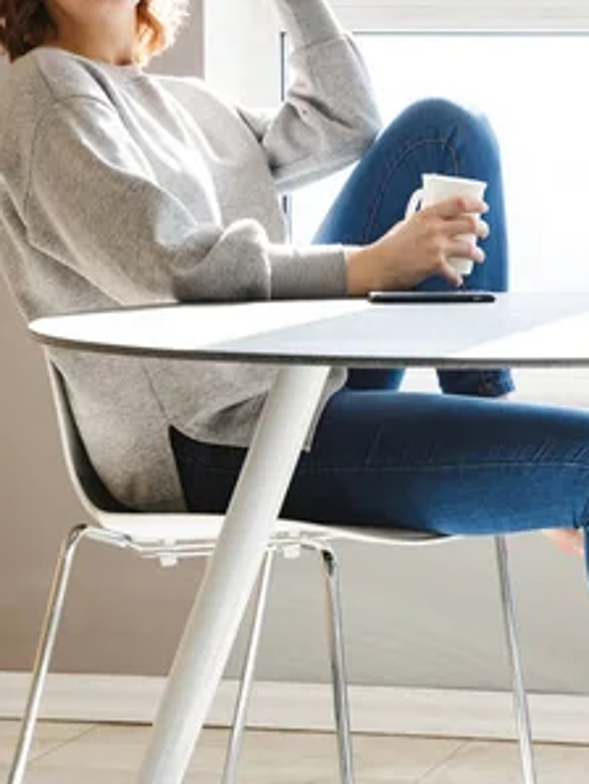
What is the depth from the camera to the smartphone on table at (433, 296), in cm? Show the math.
Edge pixels: (369, 297), (496, 295)
Real size parallel to the image plane ~ 12.8 cm
Size in the image = sqrt((496 - 369)**2 + (297 - 295)**2) = 127 px
Focal length ~ 2530 px
Depth = focal length * real size / size in the image = 2530 * 12.8 / 127 = 255.0 cm
